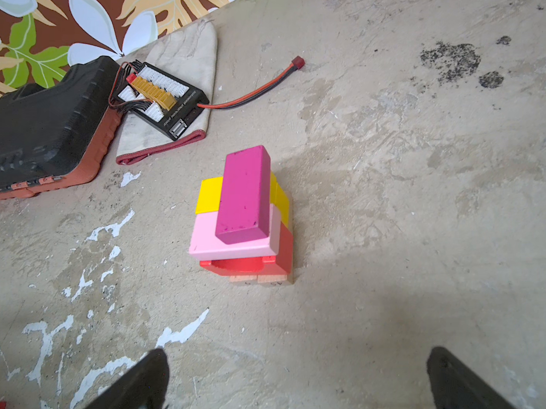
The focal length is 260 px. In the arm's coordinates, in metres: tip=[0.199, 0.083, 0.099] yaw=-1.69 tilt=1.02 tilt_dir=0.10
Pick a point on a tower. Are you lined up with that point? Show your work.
Tower: pixel (247, 213)
Spot straight below the gripper: (340, 368)
Gap right in the picture: about -0.035 m
Gap up in the picture: about 0.074 m
Picture right, in the arm's axes = (cos(yaw), sin(yaw)) = (cos(-1.69), sin(-1.69)) = (-0.119, -0.993)
Picture up, in the arm's axes = (-sin(yaw), cos(yaw)) = (0.993, -0.119)
Move = gap right * picture right + gap up * picture up = -0.035 * (-0.119, -0.993) + 0.074 * (0.993, -0.119) = (0.078, 0.026) m
New position = tip + move = (0.199, 0.083) + (0.078, 0.026) = (0.277, 0.109) m
Length of the move = sqrt(0.078^2 + 0.026^2) = 0.082 m
Lined up (within 0.02 m)? 0.082 >= 0.02, so no
